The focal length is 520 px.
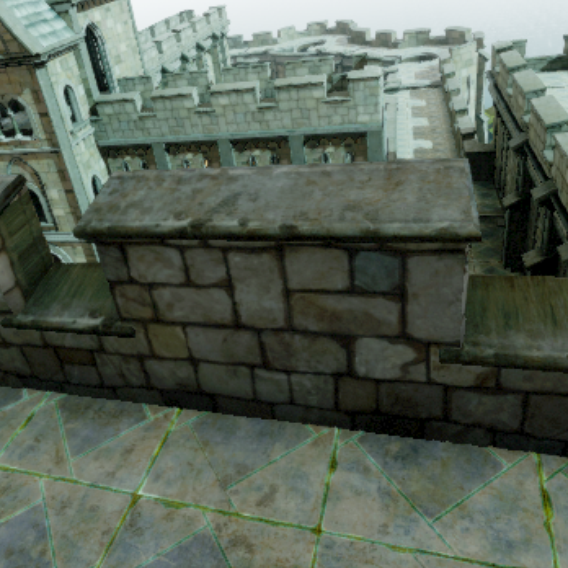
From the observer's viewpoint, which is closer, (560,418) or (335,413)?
(560,418)

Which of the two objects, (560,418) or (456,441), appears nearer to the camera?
(560,418)

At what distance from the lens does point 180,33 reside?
32.0m

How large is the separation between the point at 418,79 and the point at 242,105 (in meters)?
23.1

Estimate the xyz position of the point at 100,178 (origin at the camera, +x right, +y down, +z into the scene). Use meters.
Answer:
(-8.86, -5.09, 23.88)

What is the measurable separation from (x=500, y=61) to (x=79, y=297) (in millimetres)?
21581

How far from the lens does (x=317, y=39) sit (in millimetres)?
56291

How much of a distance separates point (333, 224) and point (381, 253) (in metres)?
0.31

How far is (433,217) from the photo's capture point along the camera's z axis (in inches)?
112

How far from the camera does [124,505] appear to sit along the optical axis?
354cm

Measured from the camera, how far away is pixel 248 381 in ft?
12.5

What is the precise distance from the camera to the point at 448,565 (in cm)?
315

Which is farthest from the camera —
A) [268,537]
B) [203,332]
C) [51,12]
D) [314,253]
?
[51,12]

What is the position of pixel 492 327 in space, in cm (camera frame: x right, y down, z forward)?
(122, 23, 335)

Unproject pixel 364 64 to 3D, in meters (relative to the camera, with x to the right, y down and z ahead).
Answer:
(3.54, -9.72, 22.41)

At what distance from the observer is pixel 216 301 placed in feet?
11.2

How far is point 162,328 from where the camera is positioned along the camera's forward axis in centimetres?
368

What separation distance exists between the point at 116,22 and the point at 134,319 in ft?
85.1

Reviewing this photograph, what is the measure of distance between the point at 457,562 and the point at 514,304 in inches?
57.7

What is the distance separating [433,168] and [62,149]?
840 inches

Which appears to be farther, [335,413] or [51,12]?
[51,12]

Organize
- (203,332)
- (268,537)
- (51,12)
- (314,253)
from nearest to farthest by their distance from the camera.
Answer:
(314,253)
(268,537)
(203,332)
(51,12)

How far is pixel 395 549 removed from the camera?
3.24 meters
